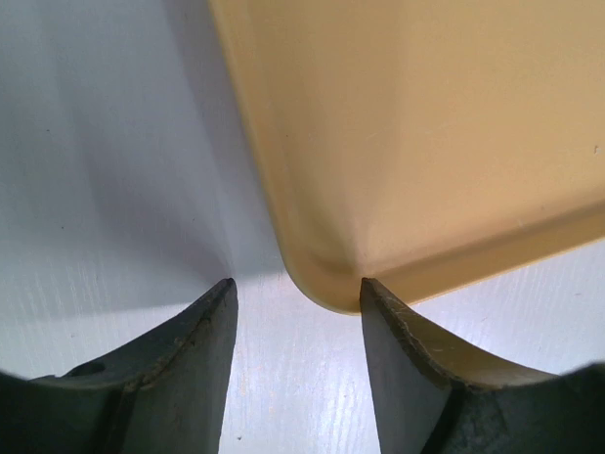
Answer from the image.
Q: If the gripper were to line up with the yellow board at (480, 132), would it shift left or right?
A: right
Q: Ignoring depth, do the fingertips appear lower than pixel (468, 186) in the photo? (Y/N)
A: Y
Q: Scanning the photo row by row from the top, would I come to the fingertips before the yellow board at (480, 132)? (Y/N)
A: N
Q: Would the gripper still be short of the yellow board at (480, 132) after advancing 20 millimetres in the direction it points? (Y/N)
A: Y
